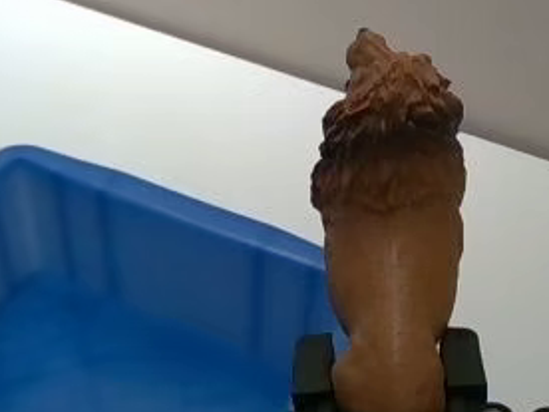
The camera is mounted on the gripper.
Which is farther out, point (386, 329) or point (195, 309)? Point (195, 309).
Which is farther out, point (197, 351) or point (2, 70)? Point (2, 70).
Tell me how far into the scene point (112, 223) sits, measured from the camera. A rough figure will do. ~350 millimetres.
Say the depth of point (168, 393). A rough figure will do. ~346 millimetres.
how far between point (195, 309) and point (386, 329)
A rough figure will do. ~209 millimetres.
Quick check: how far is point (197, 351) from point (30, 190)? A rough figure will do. ~103 millimetres.
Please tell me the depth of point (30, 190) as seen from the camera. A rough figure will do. ~360 millimetres.
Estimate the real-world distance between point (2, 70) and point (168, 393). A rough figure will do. ~286 millimetres.
